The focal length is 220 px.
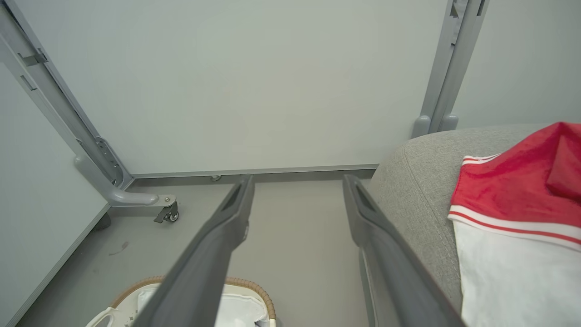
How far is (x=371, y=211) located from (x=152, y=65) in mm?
649

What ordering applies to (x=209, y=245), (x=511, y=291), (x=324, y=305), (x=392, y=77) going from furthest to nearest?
(x=392, y=77) > (x=324, y=305) > (x=511, y=291) > (x=209, y=245)

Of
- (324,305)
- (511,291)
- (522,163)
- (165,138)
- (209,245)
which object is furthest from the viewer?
(165,138)

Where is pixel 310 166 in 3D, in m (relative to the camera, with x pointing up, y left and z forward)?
(-0.014, -0.065, 0.718)

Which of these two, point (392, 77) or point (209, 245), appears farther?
point (392, 77)

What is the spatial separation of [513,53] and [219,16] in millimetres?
665

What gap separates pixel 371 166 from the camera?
70.5cm

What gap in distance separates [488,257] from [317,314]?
0.38m

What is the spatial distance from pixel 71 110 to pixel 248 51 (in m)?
0.56

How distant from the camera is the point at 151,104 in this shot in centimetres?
61.2

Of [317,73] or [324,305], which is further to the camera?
[317,73]

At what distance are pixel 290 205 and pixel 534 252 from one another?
0.58 m

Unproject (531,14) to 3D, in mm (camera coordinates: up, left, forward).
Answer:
(310, -507, 428)

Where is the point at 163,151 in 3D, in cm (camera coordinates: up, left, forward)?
(3.6, 40.9, 71.2)

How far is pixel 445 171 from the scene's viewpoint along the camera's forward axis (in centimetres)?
27.1

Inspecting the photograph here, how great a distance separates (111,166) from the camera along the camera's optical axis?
73.9 cm

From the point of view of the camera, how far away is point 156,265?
58.7cm

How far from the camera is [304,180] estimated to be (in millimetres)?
787

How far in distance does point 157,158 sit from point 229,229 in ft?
2.54

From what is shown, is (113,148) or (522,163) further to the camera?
(113,148)

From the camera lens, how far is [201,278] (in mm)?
63

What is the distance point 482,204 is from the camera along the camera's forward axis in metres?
0.21

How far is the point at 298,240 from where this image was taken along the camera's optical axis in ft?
1.98
